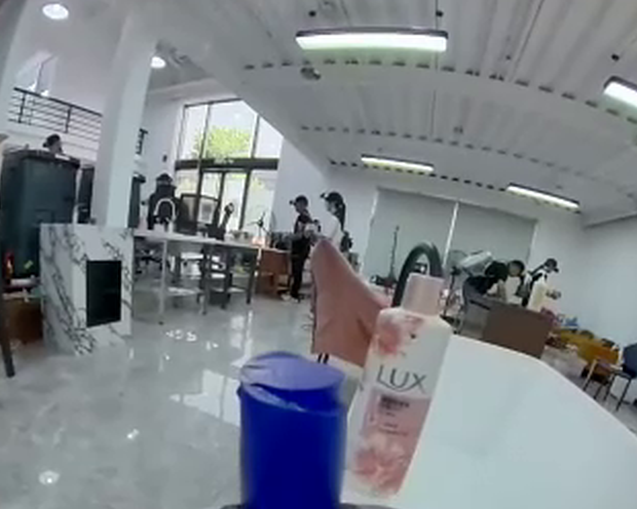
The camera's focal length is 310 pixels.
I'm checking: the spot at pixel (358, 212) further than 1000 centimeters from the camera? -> nope
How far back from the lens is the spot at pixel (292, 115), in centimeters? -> 490.2 centimeters
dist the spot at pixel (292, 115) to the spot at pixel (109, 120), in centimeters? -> 313.7 centimeters
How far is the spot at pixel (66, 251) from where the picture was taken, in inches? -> 60.3 inches
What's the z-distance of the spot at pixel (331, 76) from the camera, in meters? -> 3.642 meters
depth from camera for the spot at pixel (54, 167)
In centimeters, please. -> 190.5 centimeters
